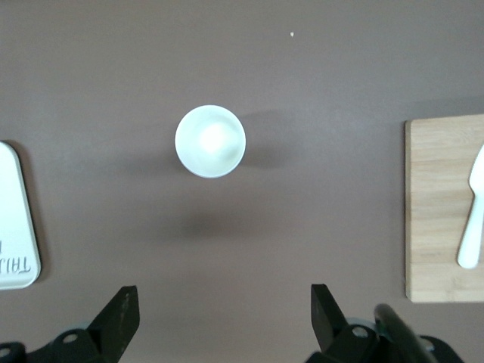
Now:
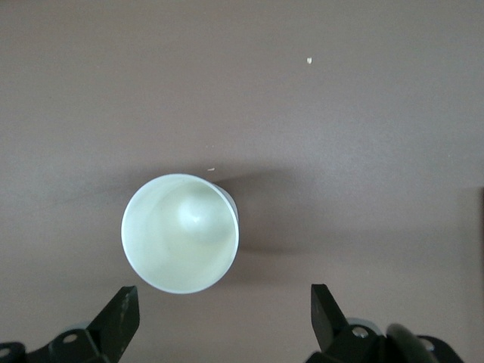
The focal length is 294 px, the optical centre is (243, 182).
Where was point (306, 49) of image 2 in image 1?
[290, 26]
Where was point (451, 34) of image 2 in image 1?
[387, 16]
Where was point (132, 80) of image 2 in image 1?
[169, 48]
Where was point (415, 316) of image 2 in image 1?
[359, 207]
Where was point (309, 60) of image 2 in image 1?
[292, 34]
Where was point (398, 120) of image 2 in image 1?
[350, 76]
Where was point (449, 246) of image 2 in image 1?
[382, 161]
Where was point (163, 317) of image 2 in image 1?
[193, 212]
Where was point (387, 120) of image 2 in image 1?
[343, 76]
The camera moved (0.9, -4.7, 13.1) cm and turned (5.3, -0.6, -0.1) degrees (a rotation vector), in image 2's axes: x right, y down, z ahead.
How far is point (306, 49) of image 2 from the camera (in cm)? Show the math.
In image 1: (290, 26)
Lens distortion: small
With the camera's turn undone = (290, 26) rotated by (-5.3, 0.6, 0.1) degrees = (291, 59)
Shift in x = 291 - 306 = -15 px
Pixels from centre = 291 - 243 = 48 px
Depth = (focal length * move right - pixels from centre * move ahead) / shift = (294 * 0.9 - 48 * 13.1) / (-15) = (264.6 - 628.8) / (-15) = -364.2 / (-15) = 24.3 cm
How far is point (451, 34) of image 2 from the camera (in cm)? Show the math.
In image 1: (387, 16)
Lens distortion: small
With the camera's turn undone = (387, 16) rotated by (-5.3, 0.6, 0.1) degrees = (384, 50)
Shift in x = 384 - 451 = -67 px
Pixels from centre = 384 - 243 = 141 px
Depth = (focal length * move right - pixels from centre * move ahead) / shift = (294 * 0.9 - 141 * 13.1) / (-67) = (264.6 - 1847.1) / (-67) = -1582.5 / (-67) = 23.6 cm
